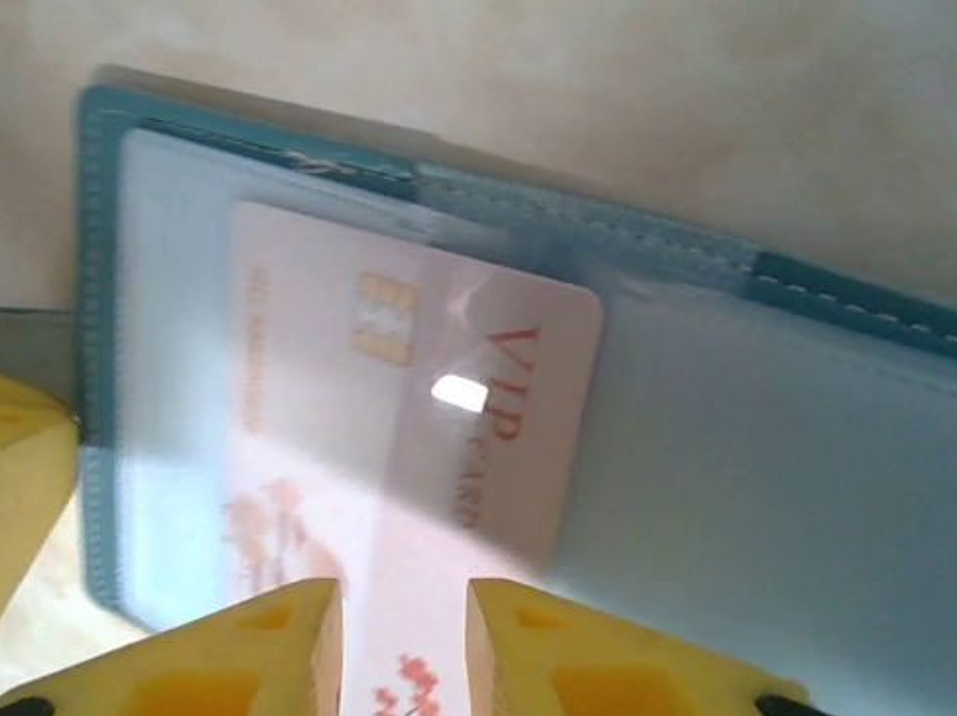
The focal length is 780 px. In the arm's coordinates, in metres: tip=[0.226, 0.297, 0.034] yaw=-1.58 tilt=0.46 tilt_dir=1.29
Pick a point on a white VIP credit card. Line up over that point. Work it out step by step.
White VIP credit card: pixel (410, 378)
Where the gripper would land: (463, 530)
Error right in the picture ≈ -0.009 m
Error up in the picture ≈ 0.022 m
Picture right, in the arm's axes = (cos(yaw), sin(yaw)) = (cos(-1.58), sin(-1.58)) = (-0.009, -1.000)
Picture up, in the arm's axes = (-sin(yaw), cos(yaw)) = (1.000, -0.009)
Move = error right × picture right + error up × picture up = -0.009 × (-0.009, -1.000) + 0.022 × (1.000, -0.009) = (0.022, 0.009) m
Target = tip + move = (0.226, 0.297) + (0.022, 0.009) = (0.248, 0.306) m
Distance to move = √(0.022² + 0.009²) = 0.024 m
Lined up to begin with (within 0.02 m)? 0.024 ≥ 0.02, so no
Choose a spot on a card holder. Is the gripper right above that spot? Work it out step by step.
Card holder: pixel (800, 492)
Where the gripper would land: (463, 530)
Error right in the picture ≈ 0.040 m
Error up in the picture ≈ 0.016 m
Picture right, in the arm's axes = (cos(yaw), sin(yaw)) = (cos(-1.58), sin(-1.58)) = (-0.009, -1.000)
Picture up, in the arm's axes = (-sin(yaw), cos(yaw)) = (1.000, -0.009)
Move = error right × picture right + error up × picture up = 0.040 × (-0.009, -1.000) + 0.016 × (1.000, -0.009) = (0.016, -0.040) m
Target = tip + move = (0.226, 0.297) + (0.016, -0.040) = (0.242, 0.257) m
Distance to move = √(0.016² + (-0.040)²) = 0.043 m
Lined up (within 0.02 m)? 0.043 ≥ 0.02, so no
